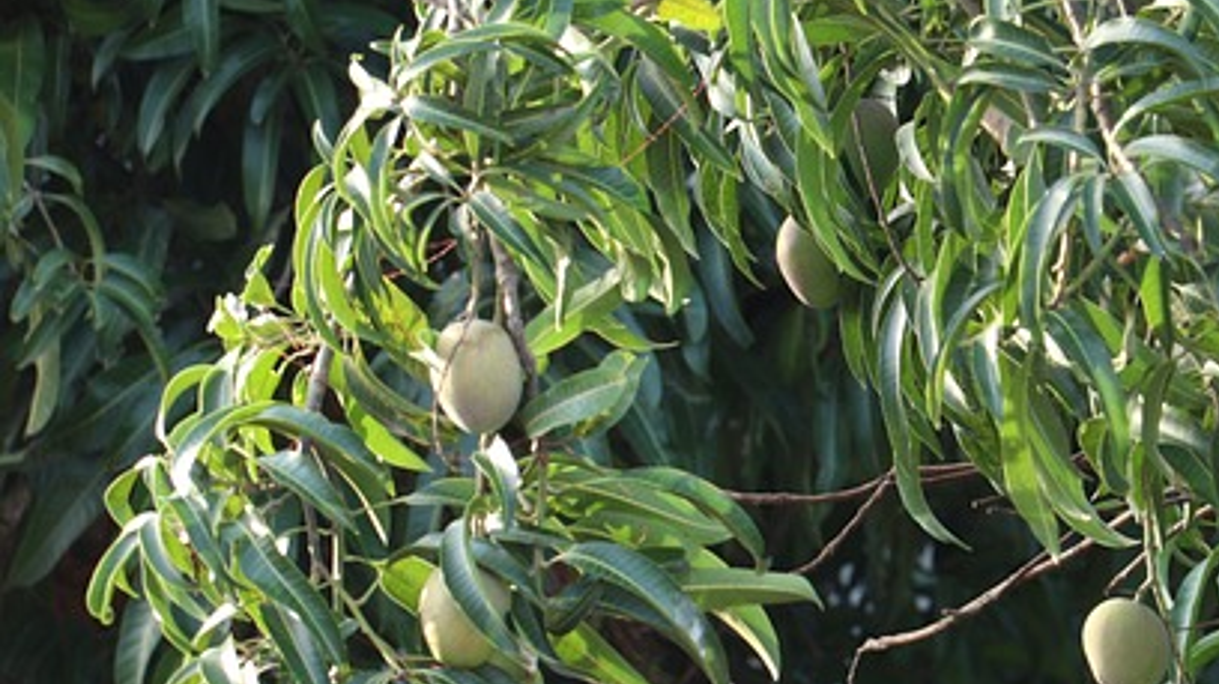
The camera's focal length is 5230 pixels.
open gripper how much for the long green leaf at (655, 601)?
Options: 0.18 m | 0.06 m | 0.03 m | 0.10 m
0.03 m
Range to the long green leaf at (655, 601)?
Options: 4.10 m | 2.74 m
4.10 m
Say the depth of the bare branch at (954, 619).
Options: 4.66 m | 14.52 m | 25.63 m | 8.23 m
4.66 m
